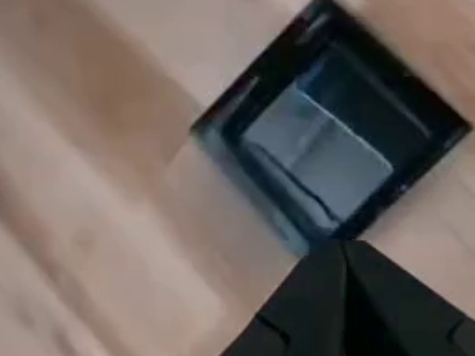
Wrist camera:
### Jaw opening for the glossy black mini plate at (326, 129) (inches)? Tell me briefly.
To fit around the glossy black mini plate at (326, 129), the fingers should spread 2.6 inches.

### Report the depth value at the glossy black mini plate at (326, 129). I need it in inches. Tell me briefly.
From the lens, the glossy black mini plate at (326, 129) is about 7.6 inches away.

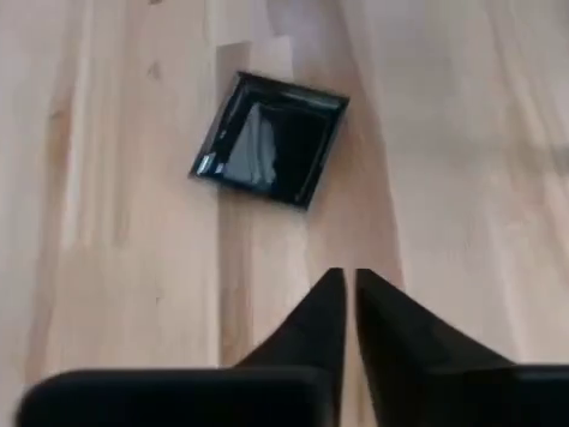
### Report the depth value at the glossy black mini plate. I need it in inches. Tell me briefly.
From the lens, the glossy black mini plate is about 8.0 inches away.

